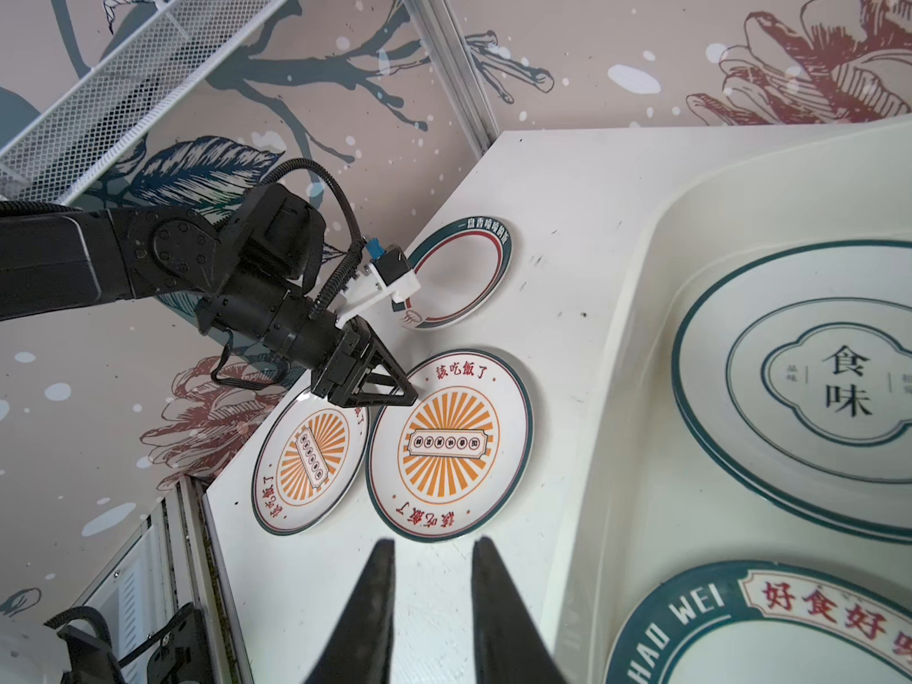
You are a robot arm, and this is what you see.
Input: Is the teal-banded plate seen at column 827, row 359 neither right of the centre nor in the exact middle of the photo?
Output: no
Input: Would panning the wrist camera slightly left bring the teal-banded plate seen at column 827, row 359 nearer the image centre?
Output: no
